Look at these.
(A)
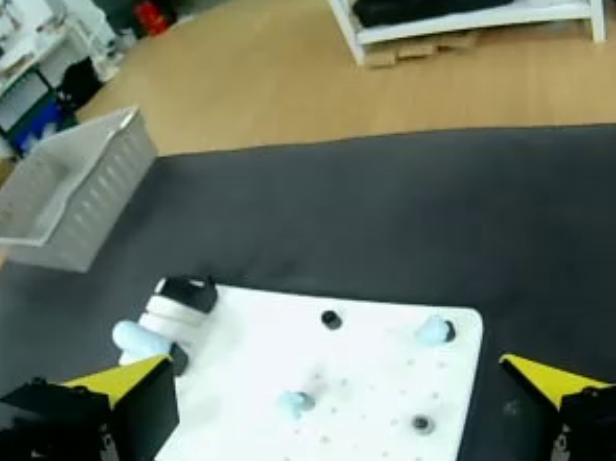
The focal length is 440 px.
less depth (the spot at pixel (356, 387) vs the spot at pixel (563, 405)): spot at pixel (563, 405)
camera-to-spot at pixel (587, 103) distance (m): 1.252
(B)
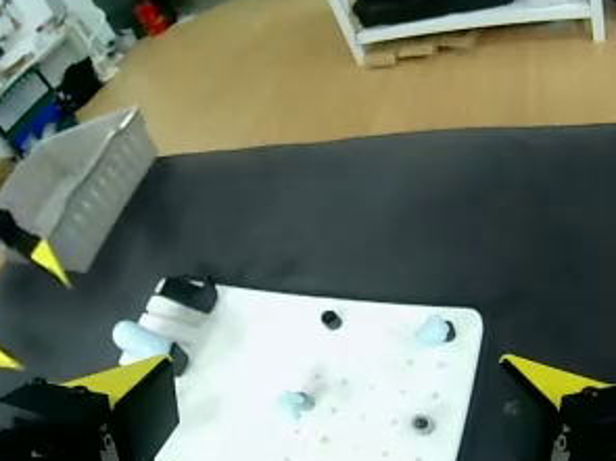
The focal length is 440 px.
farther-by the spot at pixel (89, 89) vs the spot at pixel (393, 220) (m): 3.461
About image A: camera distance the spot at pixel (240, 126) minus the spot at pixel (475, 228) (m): 1.801
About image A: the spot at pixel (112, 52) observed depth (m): 4.123
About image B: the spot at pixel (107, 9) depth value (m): 3.971
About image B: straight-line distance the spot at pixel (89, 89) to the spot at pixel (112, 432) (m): 4.524
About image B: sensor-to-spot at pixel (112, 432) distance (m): 0.074
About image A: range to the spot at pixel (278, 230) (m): 0.400
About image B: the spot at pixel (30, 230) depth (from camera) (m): 0.687
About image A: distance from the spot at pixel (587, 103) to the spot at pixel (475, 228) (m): 1.331
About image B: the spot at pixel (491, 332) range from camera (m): 0.254
